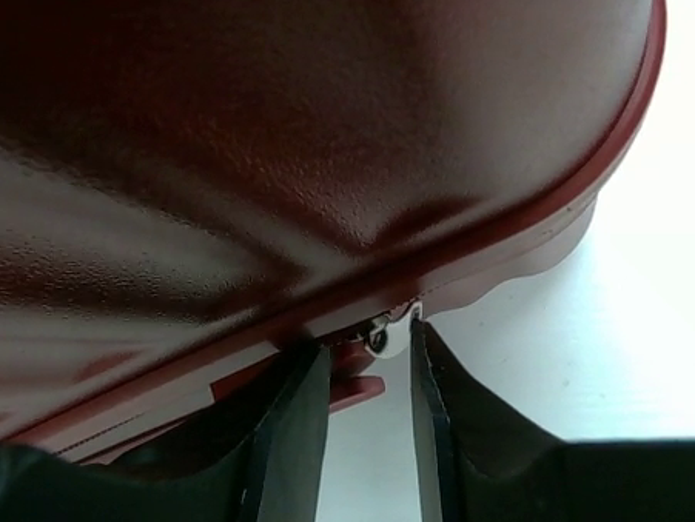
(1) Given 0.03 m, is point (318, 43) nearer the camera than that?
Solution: No.
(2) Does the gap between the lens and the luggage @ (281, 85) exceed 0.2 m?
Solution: No.
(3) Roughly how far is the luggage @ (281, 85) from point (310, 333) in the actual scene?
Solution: 0.075 m.
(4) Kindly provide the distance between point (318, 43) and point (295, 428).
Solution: 0.063 m.
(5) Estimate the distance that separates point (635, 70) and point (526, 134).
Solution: 0.022 m.
